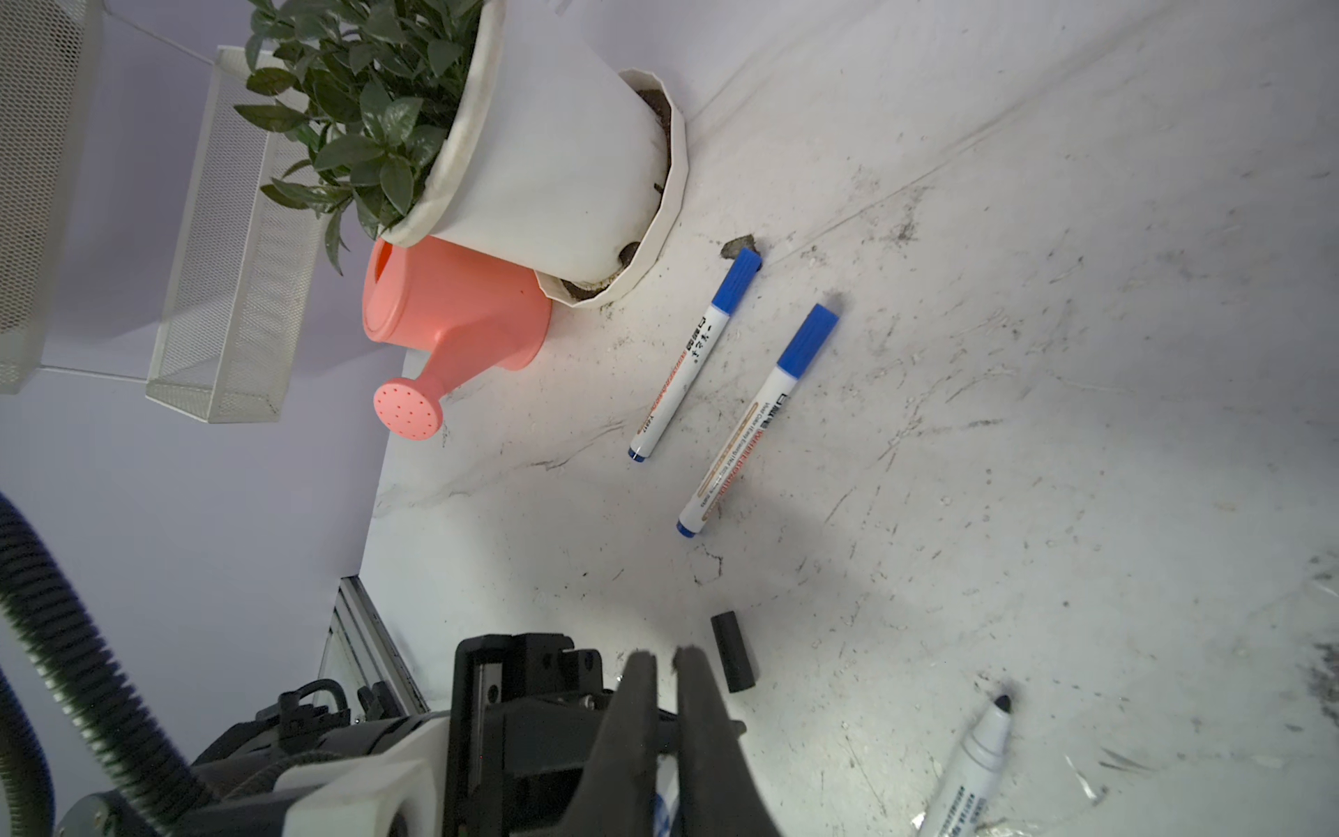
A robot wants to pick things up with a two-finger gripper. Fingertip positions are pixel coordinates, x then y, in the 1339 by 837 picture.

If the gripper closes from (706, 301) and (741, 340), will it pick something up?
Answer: Yes

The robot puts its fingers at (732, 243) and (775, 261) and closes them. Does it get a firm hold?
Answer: No

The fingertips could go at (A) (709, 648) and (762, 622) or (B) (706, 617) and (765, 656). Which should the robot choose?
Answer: A

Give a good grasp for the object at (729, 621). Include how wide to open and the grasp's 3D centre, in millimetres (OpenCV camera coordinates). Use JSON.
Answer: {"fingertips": [[713, 656], [762, 639]], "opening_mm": 33, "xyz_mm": [40, 116, 244]}

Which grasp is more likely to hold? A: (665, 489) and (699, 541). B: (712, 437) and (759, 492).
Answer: B

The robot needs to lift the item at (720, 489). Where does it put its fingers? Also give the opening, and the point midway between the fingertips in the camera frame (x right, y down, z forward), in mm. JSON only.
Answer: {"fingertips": [[734, 412], [777, 452]], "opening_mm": 34, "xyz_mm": [50, 11, 251]}

